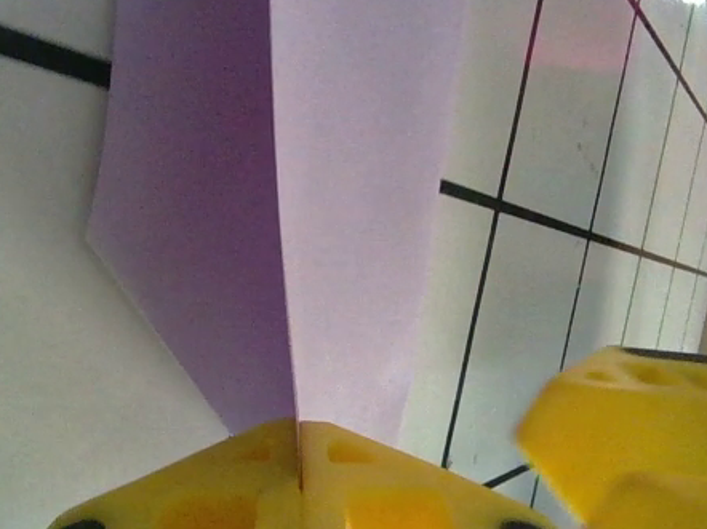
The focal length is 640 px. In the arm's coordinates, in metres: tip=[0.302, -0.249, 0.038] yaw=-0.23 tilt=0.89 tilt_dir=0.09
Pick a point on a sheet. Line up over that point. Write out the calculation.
Sheet: pixel (367, 107)
Going straight down, the gripper lands at: (170, 393)
Error right in the picture: about 0.056 m
Error up in the picture: about 0.048 m
Picture right, in the arm's axes = (cos(yaw), sin(yaw)) = (cos(-0.23), sin(-0.23)) = (0.974, -0.228)
Picture up, in the arm's axes = (-sin(yaw), cos(yaw)) = (0.228, 0.974)
Move = error right * picture right + error up * picture up = 0.056 * (0.974, -0.228) + 0.048 * (0.228, 0.974) = (0.065, 0.034) m
New position = tip + move = (0.302, -0.249) + (0.065, 0.034) = (0.367, -0.215) m
Distance to move = sqrt(0.065^2 + 0.034^2) = 0.073 m
Lined up before the move (within 0.02 m)? 0.073 >= 0.02, so no
